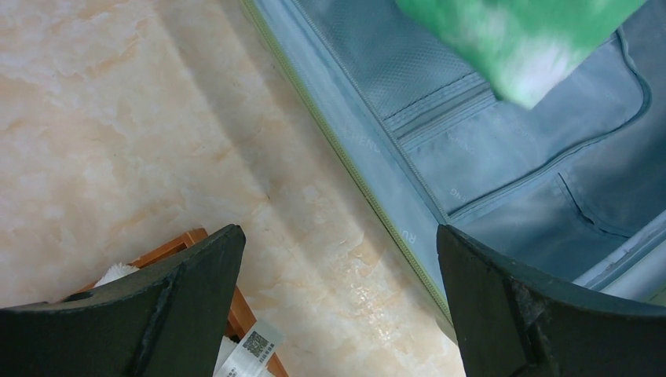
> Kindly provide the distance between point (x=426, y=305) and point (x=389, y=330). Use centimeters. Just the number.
4.5
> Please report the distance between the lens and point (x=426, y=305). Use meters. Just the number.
0.339
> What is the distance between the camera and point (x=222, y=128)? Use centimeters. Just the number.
32.3
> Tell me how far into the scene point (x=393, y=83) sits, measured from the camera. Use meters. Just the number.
0.335
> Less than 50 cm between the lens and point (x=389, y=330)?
Yes.
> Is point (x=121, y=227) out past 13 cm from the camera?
Yes.
